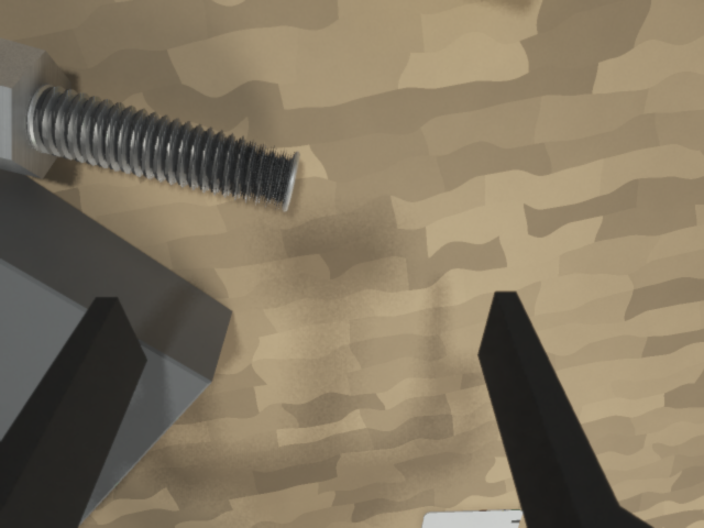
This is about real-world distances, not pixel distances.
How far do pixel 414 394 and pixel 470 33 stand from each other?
0.14 metres

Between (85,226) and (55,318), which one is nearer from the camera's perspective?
(55,318)

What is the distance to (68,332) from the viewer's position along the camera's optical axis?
0.12 metres

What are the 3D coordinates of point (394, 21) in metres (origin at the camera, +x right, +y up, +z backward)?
(0.013, 0.075, -0.140)

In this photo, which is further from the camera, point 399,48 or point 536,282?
point 536,282

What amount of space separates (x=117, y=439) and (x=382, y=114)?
135 mm

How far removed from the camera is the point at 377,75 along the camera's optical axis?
14.6 centimetres

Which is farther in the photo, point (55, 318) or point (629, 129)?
point (629, 129)

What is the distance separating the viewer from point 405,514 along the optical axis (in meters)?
0.23

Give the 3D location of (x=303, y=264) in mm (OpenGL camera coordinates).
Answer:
(-19, 0, -171)

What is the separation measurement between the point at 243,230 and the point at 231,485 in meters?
0.13

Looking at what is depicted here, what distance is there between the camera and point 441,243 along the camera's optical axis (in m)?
0.17

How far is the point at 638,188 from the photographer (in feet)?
0.56

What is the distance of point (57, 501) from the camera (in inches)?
3.20

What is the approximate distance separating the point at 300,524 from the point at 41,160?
0.20m

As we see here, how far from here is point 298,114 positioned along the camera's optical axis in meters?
0.15

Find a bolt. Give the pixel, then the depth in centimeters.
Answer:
(122, 135), 12.5 centimeters

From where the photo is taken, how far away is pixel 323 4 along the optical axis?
136 millimetres
